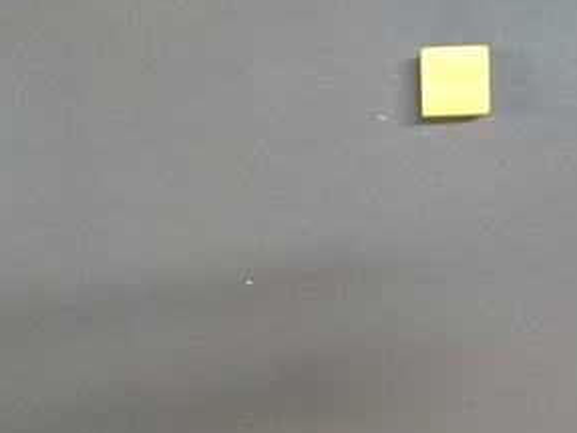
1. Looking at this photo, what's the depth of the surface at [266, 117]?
63.4 cm
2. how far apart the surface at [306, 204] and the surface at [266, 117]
7.6 cm
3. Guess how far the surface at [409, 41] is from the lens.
61.1 cm
